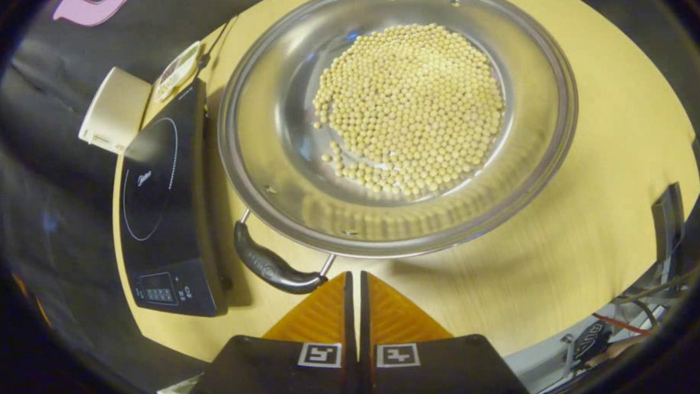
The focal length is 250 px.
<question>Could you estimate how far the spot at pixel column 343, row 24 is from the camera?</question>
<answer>approximately 21.8 centimeters</answer>
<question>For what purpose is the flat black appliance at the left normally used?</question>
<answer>It is normally used to heat cookware for preparing food.</answer>
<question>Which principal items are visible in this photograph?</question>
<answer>Metal pan, yellowish beans, black cooktop, table, gripper</answer>
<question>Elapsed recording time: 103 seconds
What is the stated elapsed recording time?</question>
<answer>103 seconds</answer>
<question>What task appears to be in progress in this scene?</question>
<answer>Possibly handling beans in a pan</answer>
